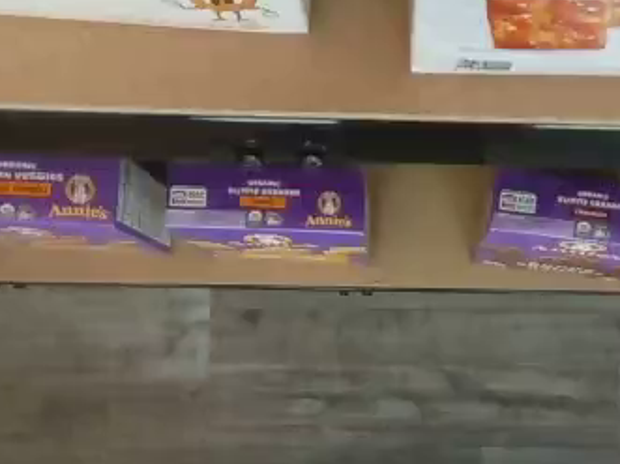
In this picture, how far from the camera is pixel (139, 23)?
[1] 8.2 inches
[2] 12.8 inches
[3] 20.0 inches
[4] 31.2 inches
Answer:
2
Which has more distance from the camera: pixel (414, 227) or pixel (83, 232)?
[1] pixel (83, 232)
[2] pixel (414, 227)
Answer:
2
Estimate the real-world distance between pixel (414, 227) and pixel (53, 367).
[1] 7.2 inches
[2] 26.9 inches
[3] 13.9 inches
Answer:
3
Pixel (130, 440): less than 20 inches from camera?
[1] No
[2] Yes
Answer:
1
depth of pixel (8, 453)
[1] 41.0 inches
[2] 21.6 inches
[3] 11.3 inches
Answer:
1
Roughly how far is pixel (83, 232) from pixel (467, 354) in the actual scene?
[1] 4.2 inches
[2] 7.9 inches
[3] 2.3 inches
[4] 14.8 inches
Answer:
4
camera to pixel (53, 367) distance pls
[1] 10.1 inches
[2] 83.6 inches
[3] 41.3 inches
[4] 20.4 inches
Answer:
3
I want to know how far pixel (467, 354) is from the camera.
[1] 87.2 inches
[2] 40.2 inches
Answer:
2
